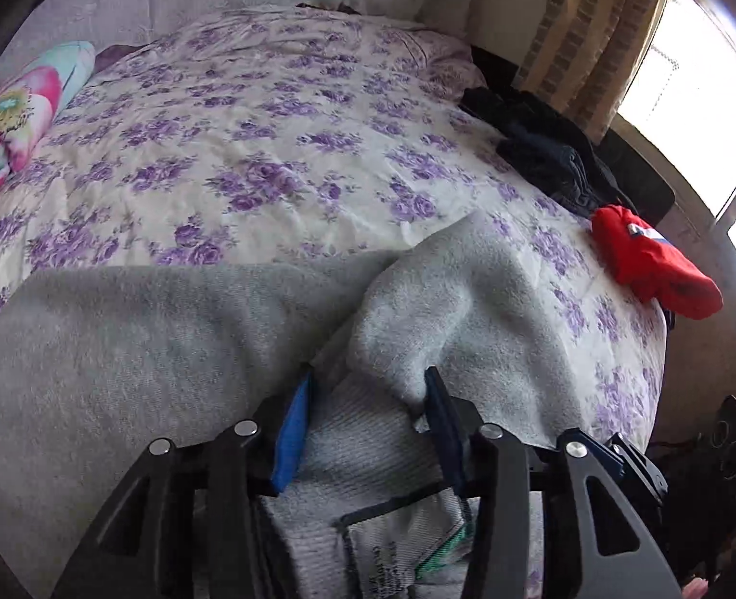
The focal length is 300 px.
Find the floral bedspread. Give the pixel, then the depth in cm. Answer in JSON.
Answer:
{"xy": [254, 130], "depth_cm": 23.4}

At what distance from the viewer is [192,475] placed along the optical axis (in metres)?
0.058

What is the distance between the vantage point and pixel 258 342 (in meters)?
0.107

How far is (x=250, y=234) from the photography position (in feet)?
0.532

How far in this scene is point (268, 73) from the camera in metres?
0.354

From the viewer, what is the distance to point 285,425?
0.076 m

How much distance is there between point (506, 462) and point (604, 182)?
474 millimetres

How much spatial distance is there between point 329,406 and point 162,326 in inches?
2.83

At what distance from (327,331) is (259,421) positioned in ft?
0.160

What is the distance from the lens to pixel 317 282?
4.80 inches

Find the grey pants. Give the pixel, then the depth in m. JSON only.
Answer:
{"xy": [187, 333], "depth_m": 0.098}

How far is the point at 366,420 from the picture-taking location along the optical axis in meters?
0.097

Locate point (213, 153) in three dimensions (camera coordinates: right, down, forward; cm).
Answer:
(-12.9, -12.2, 20.1)

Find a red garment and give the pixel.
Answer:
[653, 260]

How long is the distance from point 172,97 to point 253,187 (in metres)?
0.276

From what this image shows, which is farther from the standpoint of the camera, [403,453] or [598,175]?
[598,175]

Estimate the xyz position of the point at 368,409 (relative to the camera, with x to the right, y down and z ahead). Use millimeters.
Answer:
(0, 38, 98)

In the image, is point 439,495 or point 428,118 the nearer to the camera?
point 439,495

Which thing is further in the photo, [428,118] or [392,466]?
[428,118]

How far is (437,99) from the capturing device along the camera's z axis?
1.624 feet
